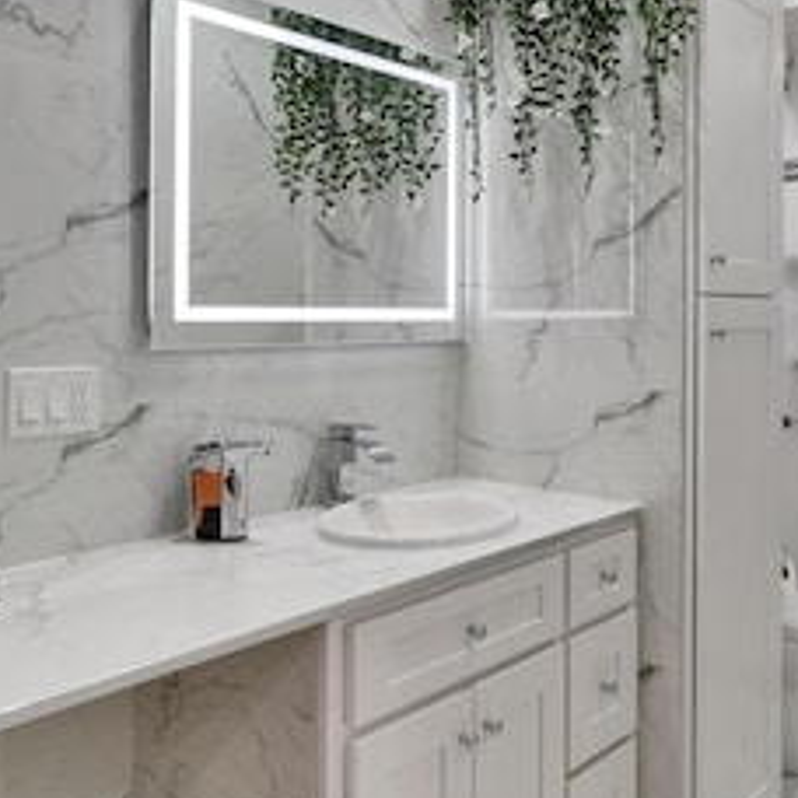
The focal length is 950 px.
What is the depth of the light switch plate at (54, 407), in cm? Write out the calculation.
Edges: (4, 402), (104, 402)
Real size ≈ 16.8 cm
Apparent size = 104 - 4 = 100 px
Distance = focal length · real size / apparent size = 950 · 16.8 / 100 = 159.6 cm
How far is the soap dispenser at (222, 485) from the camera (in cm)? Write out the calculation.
Edges: (227, 440), (227, 542)
Real size ≈ 18.9 cm
Apparent size = 542 - 440 = 102 px
Distance = focal length · real size / apparent size = 950 · 18.9 / 102 = 176.0 cm
